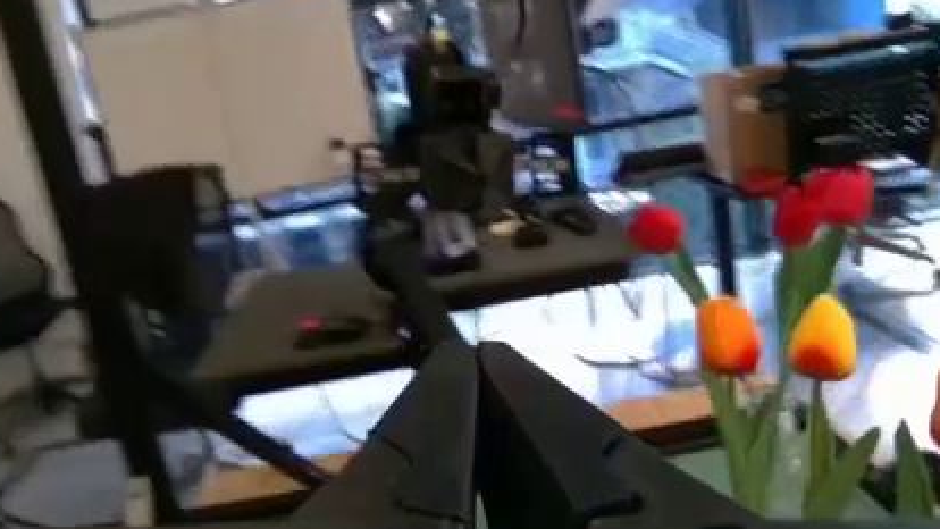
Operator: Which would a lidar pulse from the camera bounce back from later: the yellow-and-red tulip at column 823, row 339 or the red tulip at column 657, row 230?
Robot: The red tulip
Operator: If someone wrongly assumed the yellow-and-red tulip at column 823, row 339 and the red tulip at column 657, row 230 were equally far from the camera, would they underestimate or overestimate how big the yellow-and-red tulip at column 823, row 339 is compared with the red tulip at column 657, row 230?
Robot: Overestimate
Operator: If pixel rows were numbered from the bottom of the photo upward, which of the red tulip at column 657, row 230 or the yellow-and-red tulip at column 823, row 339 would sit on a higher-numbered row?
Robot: The red tulip
